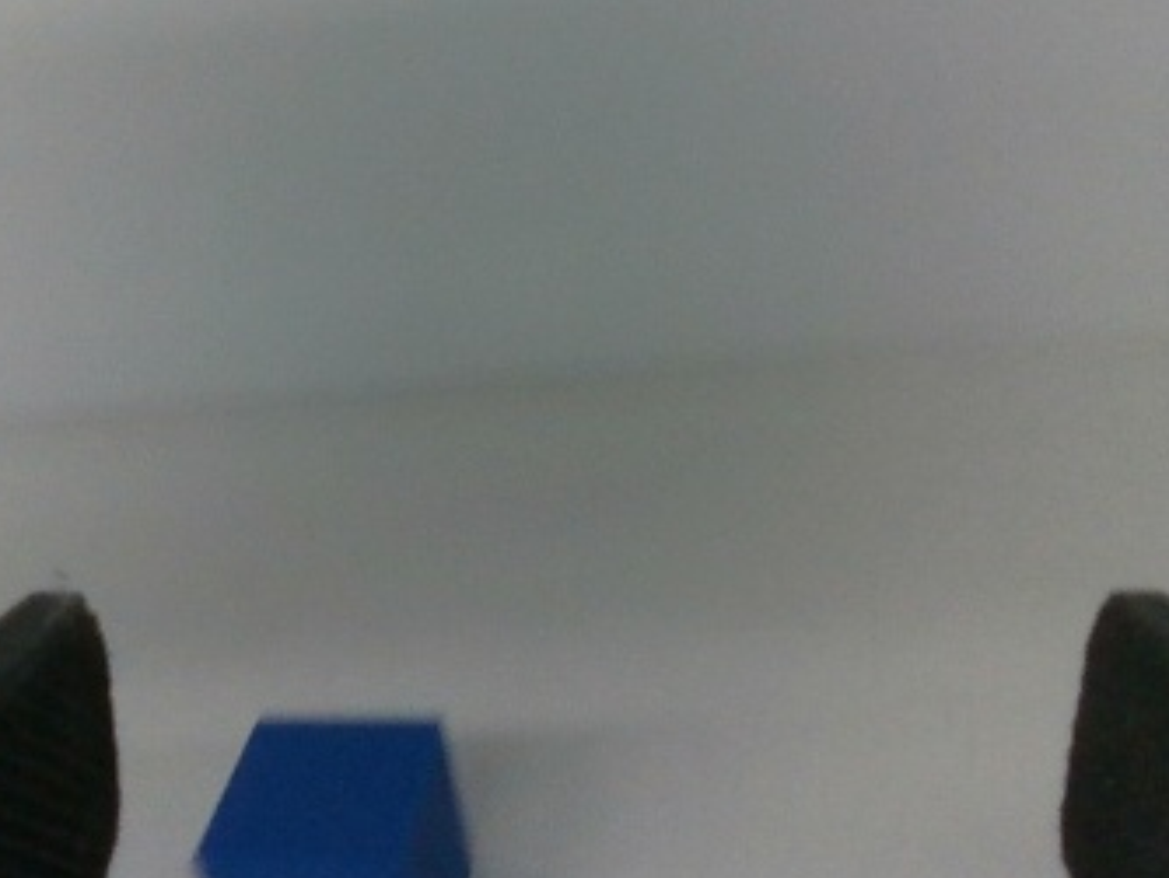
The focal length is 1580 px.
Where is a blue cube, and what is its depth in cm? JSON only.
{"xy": [337, 830], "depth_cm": 36.7}
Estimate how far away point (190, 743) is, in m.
0.48
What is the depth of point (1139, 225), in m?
0.63
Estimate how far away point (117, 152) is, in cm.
64.9
